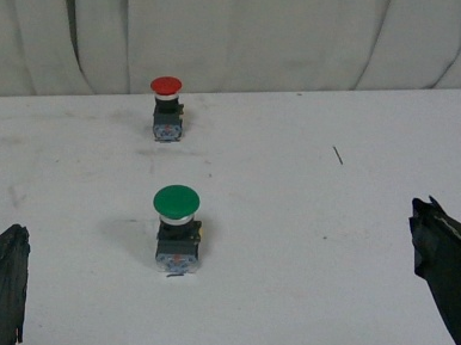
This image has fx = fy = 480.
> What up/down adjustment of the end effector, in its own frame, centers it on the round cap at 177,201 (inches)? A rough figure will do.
7 down
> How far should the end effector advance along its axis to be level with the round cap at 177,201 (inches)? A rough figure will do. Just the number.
9
